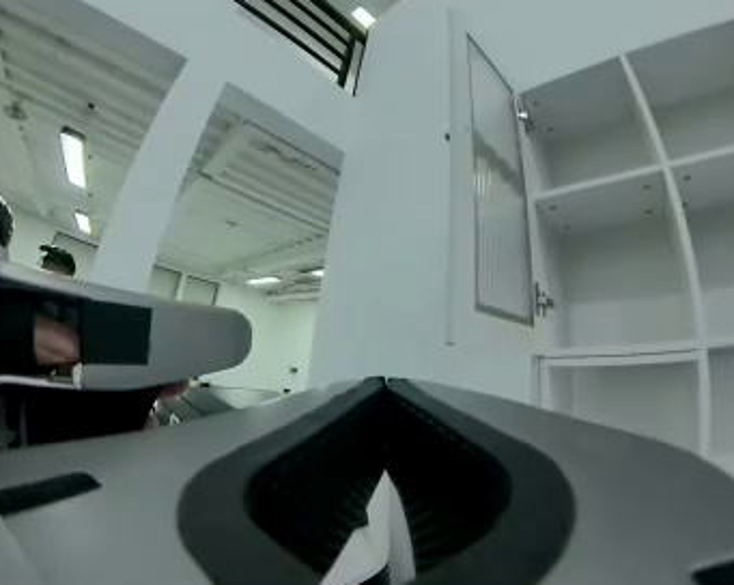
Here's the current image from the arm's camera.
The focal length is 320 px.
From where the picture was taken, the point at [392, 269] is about 129 cm away.
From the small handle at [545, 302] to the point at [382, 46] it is 214 cm.
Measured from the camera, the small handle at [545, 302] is 59 cm away.
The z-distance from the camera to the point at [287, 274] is 557 cm.
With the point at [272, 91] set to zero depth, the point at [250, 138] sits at 45 cm.
